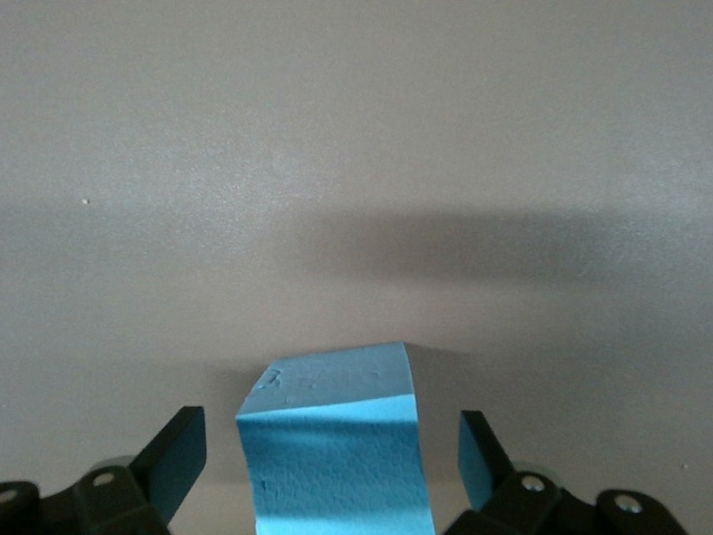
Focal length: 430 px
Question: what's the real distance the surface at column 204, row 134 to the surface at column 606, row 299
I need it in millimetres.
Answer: 189 mm

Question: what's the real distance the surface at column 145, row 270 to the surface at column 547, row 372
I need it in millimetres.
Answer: 186 mm

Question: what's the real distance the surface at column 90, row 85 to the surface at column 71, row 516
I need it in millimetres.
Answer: 167 mm

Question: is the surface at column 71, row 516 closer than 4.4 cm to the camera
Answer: no

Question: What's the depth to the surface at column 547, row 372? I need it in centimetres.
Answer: 19.3 cm

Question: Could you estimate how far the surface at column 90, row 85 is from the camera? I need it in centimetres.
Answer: 18.2 cm

